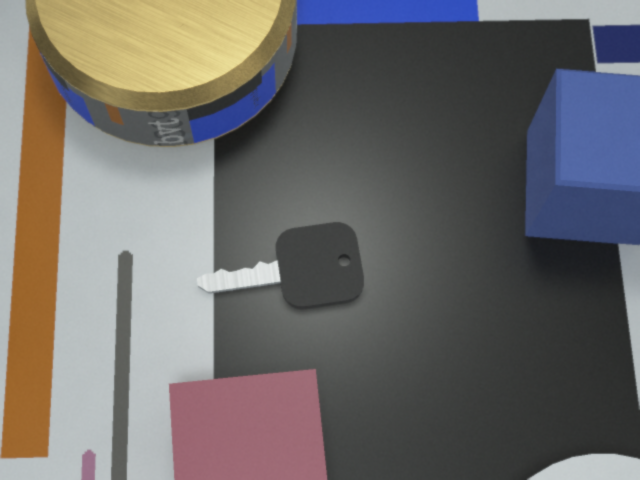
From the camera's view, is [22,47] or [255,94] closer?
[255,94]

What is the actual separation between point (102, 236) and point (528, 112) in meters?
0.146

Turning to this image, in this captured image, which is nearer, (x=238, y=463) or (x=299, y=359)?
(x=238, y=463)

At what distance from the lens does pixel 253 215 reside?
0.346 m

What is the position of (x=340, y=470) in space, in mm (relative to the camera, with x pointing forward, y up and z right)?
(320, -69, 6)

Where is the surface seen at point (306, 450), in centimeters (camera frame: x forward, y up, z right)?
(29.4, -5.8, -0.4)

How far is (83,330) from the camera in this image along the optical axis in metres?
0.332

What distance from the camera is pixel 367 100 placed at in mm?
360

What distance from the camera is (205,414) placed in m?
0.296

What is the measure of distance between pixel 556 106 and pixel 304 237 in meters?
0.088

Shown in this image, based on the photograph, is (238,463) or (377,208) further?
(377,208)

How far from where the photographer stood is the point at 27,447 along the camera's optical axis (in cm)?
32.0

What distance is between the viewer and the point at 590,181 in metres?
0.302

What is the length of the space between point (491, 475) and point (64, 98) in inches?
7.13

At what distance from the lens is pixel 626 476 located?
30.1 cm

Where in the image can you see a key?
[303,268]

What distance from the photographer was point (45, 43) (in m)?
0.327

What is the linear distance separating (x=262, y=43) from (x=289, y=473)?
0.129 metres
